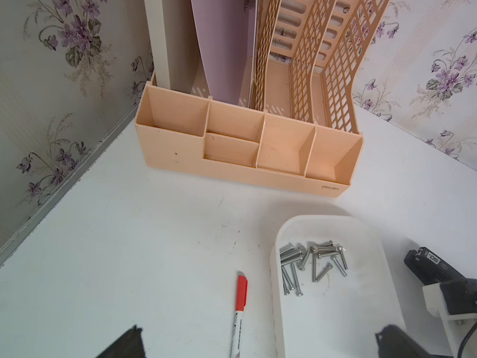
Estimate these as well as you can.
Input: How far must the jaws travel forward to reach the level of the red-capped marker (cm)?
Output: 16.9
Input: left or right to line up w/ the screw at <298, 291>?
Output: right
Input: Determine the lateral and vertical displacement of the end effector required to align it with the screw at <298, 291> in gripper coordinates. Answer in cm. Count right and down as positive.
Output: 5.0, 18.2
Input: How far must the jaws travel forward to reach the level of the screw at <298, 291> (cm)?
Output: 19.8
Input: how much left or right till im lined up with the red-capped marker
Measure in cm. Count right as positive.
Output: -3.2
